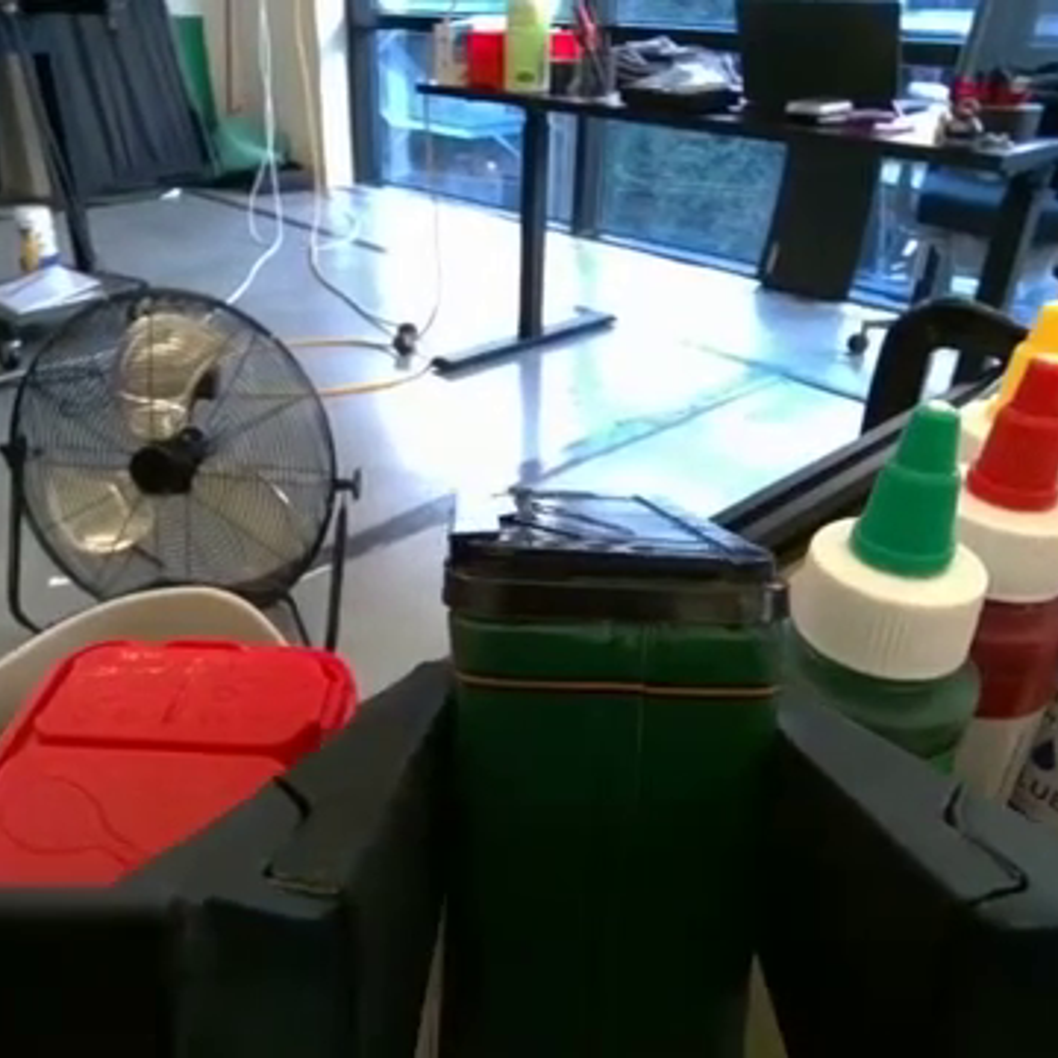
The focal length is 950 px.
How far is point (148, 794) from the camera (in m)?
0.121
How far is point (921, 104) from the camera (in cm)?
189.4
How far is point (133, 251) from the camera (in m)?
3.753
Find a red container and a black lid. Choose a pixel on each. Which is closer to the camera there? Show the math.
Red container: at (154, 733), depth ~ 13.0 cm
Black lid: at (586, 556), depth ~ 8.3 cm
Compare the depths: 8.3 < 13.0
Closer: black lid
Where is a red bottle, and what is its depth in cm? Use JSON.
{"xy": [1024, 518], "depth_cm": 16.4}
